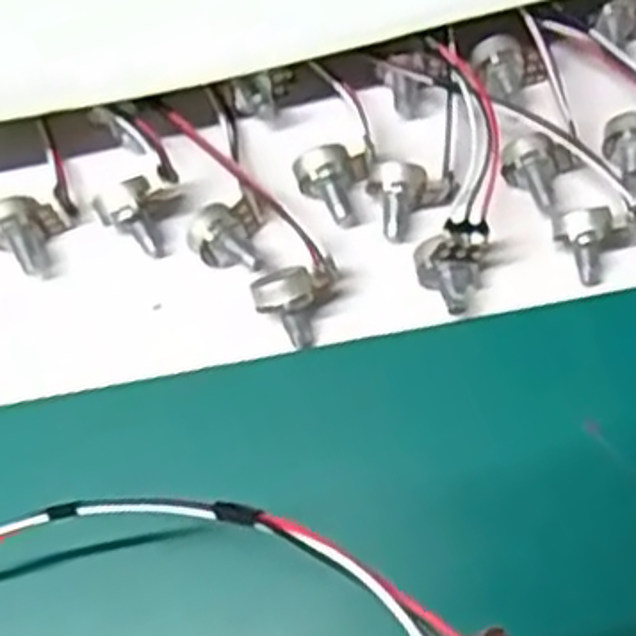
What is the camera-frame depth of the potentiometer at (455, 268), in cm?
30.2
